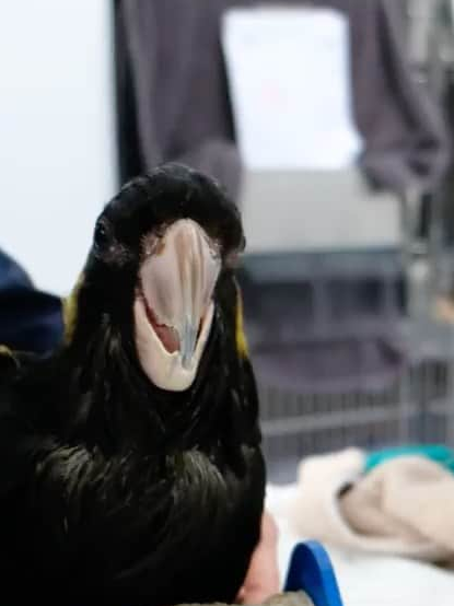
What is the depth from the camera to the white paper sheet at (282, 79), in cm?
130.7
